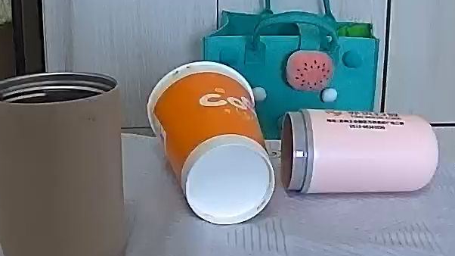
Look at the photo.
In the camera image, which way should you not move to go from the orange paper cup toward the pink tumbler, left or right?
left

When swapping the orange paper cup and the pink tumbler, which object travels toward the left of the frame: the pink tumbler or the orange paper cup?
the pink tumbler

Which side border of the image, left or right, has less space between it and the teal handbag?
right

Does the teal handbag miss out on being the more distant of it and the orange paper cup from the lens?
no

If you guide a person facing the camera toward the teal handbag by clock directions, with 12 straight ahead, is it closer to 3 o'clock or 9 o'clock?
9 o'clock

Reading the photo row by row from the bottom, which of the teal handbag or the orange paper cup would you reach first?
the orange paper cup

